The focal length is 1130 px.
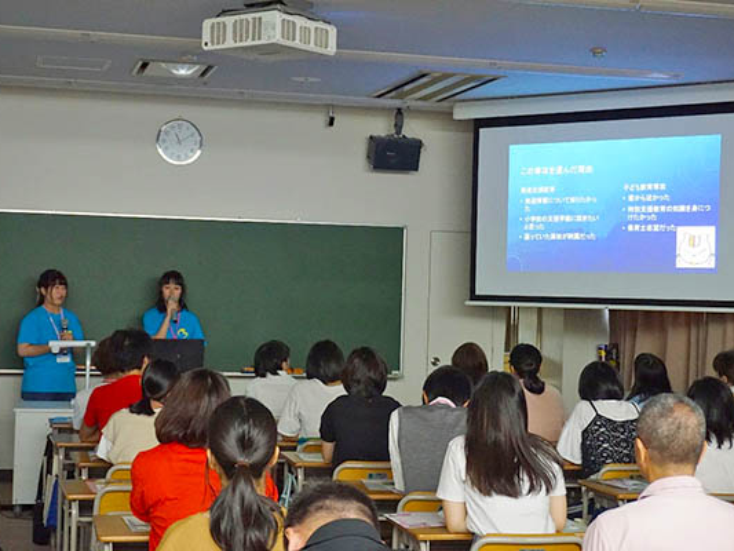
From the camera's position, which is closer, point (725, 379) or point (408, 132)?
point (725, 379)

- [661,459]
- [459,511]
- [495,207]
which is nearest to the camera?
[661,459]

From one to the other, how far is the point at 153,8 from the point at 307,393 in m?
2.29

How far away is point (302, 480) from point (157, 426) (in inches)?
84.6

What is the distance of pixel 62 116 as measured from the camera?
8937 millimetres

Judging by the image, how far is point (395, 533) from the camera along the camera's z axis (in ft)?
14.3

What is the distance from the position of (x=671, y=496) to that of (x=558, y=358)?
7.90 metres

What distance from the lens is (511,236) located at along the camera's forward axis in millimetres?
8950

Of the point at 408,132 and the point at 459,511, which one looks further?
the point at 408,132

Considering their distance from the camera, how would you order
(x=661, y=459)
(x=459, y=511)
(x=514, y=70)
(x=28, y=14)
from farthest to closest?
1. (x=514, y=70)
2. (x=28, y=14)
3. (x=459, y=511)
4. (x=661, y=459)

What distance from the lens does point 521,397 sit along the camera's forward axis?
3.90 metres

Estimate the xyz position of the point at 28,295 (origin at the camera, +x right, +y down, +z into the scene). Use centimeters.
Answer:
(-263, 15, 879)

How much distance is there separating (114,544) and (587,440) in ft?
8.83

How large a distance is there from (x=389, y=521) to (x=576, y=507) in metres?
2.05

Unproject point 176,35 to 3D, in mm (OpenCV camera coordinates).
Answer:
(-1154, -1459, 6882)

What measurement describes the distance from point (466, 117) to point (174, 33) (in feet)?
9.89

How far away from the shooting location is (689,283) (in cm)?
816

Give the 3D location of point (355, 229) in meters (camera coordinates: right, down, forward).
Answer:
(-0.09, -0.39, 9.53)

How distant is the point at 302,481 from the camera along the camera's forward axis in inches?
223

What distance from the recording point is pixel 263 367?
696cm

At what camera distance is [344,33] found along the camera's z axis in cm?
670

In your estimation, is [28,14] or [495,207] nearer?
[28,14]

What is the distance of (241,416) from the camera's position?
283cm
